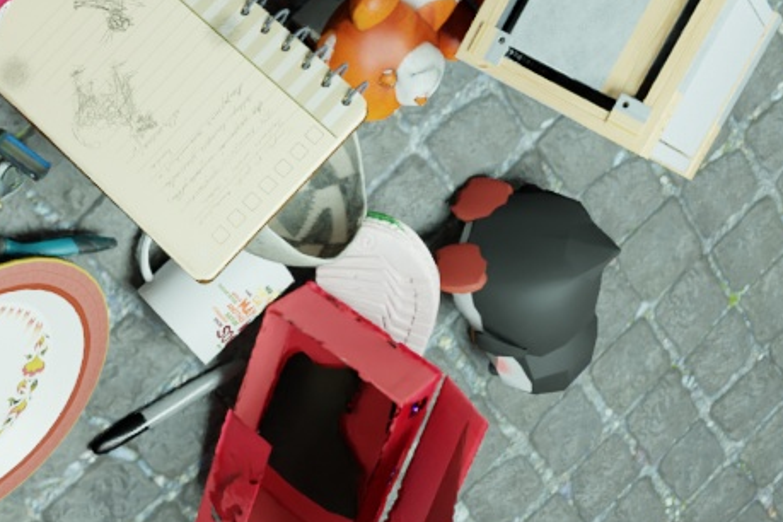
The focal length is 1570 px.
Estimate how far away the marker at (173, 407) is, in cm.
121.5
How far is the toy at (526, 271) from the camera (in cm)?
128.4
